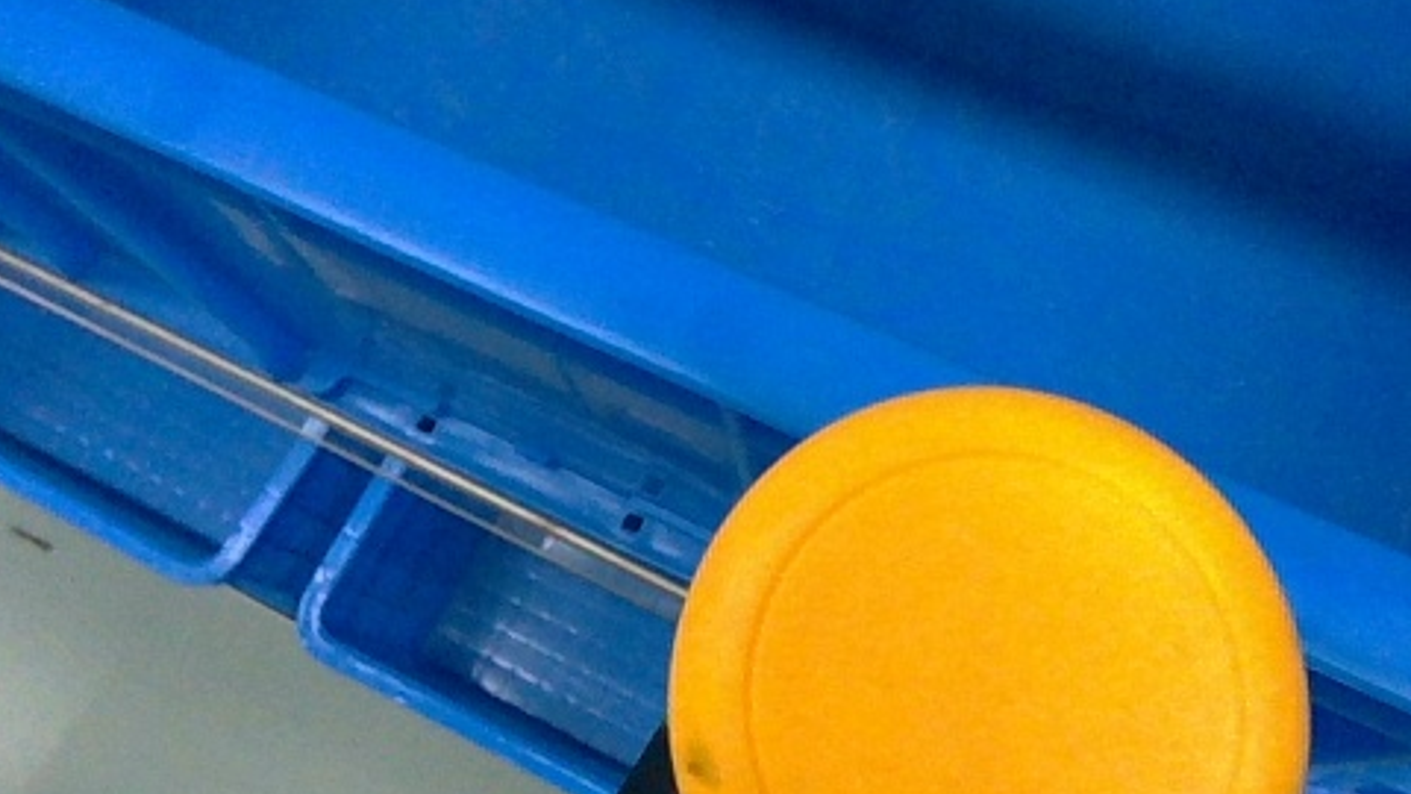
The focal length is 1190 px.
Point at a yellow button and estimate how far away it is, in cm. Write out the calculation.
Pixel: (992, 692)
Edge pixels: (671, 714), (1306, 714)
Apparent size = 1306 - 671 = 635 px
Actual size ≈ 3.7 cm
Distance from the camera = focal length × actual size / apparent size = 1190 × 3.7 / 635 = 6.9 cm
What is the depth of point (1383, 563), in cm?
13.5
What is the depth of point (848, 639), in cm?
6.8
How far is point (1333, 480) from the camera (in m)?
0.293
